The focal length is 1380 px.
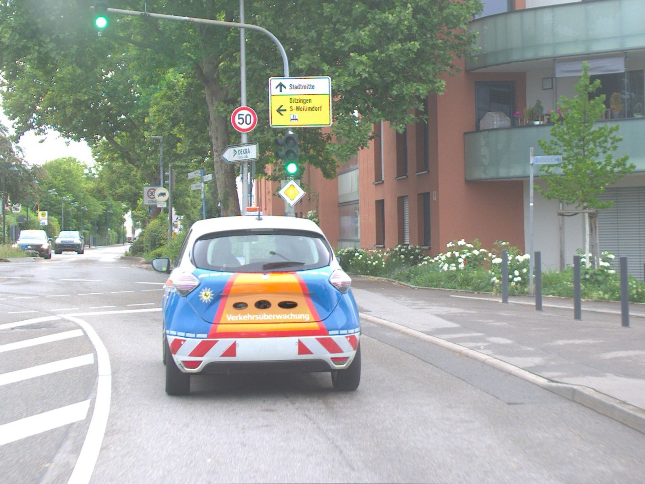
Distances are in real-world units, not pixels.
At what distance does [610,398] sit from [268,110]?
21.2m

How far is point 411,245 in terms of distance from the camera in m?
37.8

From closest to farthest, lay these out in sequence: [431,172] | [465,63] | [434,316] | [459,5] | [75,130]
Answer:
[434,316], [459,5], [465,63], [431,172], [75,130]

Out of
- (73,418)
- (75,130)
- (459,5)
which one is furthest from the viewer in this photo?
(75,130)

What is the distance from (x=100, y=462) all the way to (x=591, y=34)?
86.7 ft

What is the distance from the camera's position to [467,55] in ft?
119

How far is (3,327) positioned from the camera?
20997 mm

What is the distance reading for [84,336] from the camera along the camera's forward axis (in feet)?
61.3

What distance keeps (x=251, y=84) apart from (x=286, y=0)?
2863 millimetres

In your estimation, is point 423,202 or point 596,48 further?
point 423,202

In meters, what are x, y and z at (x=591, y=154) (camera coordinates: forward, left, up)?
(27.40, -5.34, 1.72)

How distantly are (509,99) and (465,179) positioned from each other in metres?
2.49

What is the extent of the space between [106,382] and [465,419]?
164 inches

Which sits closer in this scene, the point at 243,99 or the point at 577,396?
the point at 577,396

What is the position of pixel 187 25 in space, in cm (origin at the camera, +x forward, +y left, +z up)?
(3289, 321, 512)

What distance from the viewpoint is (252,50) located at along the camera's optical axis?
3621cm

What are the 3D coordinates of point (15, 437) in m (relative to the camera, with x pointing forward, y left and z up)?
(10.06, 2.24, -1.41)

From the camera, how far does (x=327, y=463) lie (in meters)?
8.68

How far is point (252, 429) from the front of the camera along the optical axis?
10342 mm

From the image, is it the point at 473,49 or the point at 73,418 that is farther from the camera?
the point at 473,49

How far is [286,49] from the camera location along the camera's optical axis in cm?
3249

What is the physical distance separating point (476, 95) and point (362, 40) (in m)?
6.50

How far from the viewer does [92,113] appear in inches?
2339
